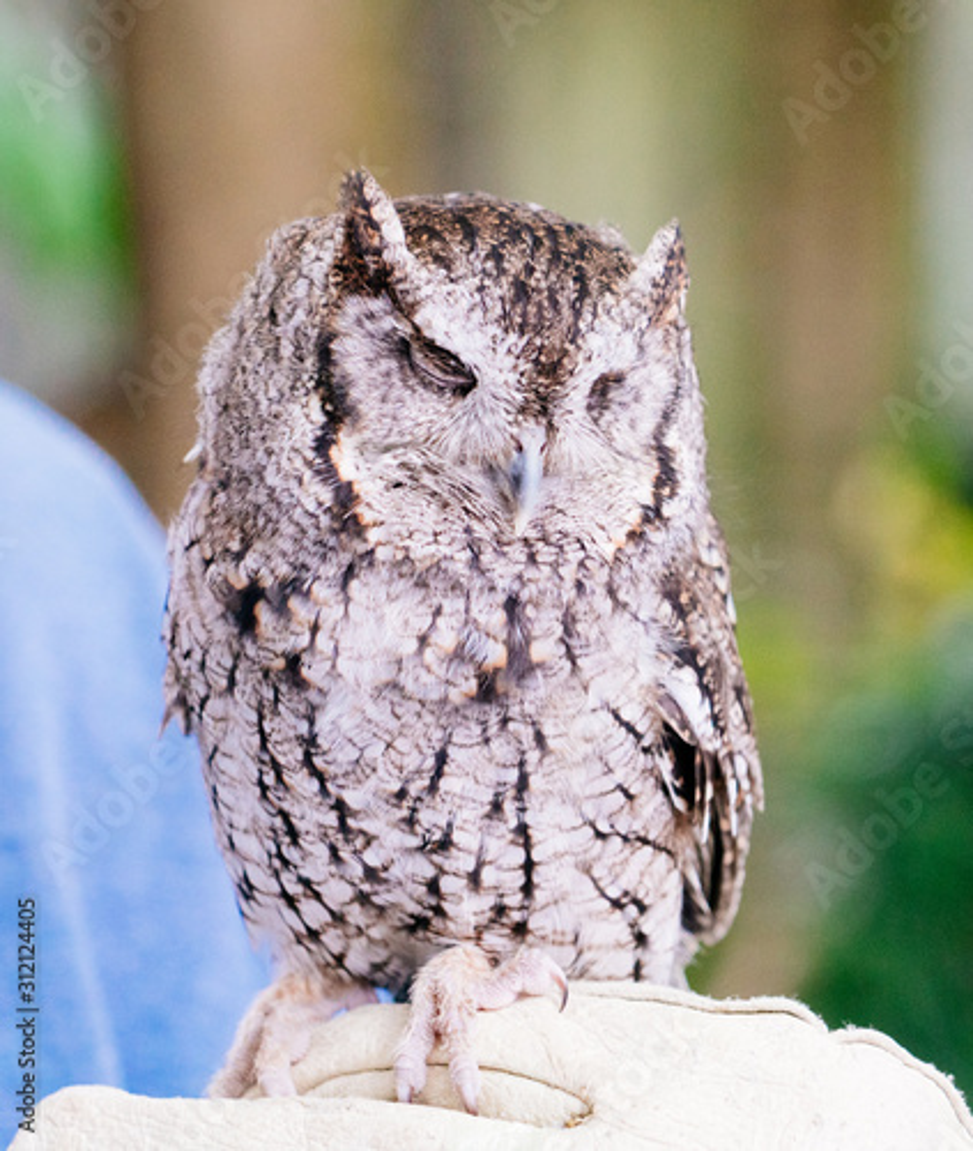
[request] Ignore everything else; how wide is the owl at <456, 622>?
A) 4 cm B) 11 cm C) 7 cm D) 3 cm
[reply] B)
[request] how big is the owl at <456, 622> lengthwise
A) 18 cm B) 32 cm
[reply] A)
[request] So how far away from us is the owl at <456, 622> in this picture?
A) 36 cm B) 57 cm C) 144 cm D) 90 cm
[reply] A)
